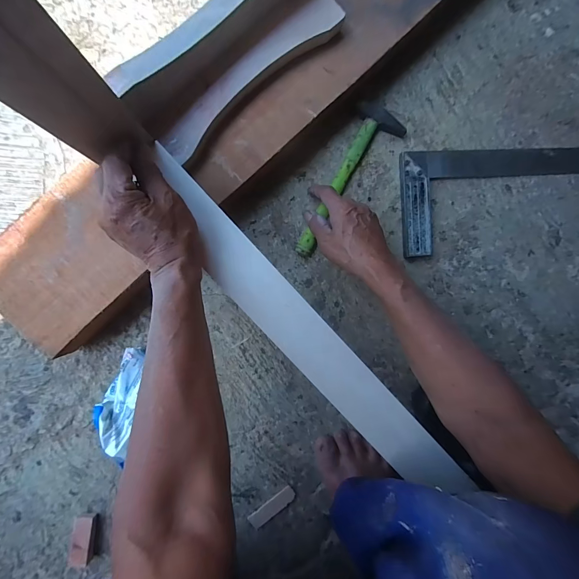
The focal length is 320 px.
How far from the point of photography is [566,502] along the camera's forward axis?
0.252m

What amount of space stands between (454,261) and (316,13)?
38.2 cm

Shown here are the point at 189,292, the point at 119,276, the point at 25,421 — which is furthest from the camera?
the point at 25,421

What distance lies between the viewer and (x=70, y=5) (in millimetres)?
439

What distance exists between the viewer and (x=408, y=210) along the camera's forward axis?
0.479 m

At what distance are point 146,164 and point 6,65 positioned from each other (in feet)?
0.424

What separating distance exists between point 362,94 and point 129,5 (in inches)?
13.74

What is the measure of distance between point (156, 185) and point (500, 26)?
566 millimetres

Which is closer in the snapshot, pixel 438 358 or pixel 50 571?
pixel 438 358

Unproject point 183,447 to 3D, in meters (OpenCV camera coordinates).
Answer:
(-0.086, 0.127, 0.255)

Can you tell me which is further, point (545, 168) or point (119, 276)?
point (545, 168)

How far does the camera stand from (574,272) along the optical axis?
51.1 cm

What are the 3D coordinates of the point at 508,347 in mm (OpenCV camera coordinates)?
(352, 94, 510)

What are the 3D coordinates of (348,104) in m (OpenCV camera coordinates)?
(0.087, -0.273, 0.467)

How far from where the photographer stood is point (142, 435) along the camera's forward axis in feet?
0.837

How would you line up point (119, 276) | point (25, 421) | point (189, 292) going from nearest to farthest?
point (189, 292), point (119, 276), point (25, 421)

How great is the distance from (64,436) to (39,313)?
0.201 meters

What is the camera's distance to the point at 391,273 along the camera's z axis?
0.374 metres

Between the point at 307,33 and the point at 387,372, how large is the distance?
46.9 cm

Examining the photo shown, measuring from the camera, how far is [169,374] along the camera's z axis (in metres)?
0.274

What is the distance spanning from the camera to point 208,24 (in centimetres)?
32.1

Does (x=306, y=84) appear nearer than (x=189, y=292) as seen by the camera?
No

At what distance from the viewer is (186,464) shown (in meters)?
0.251
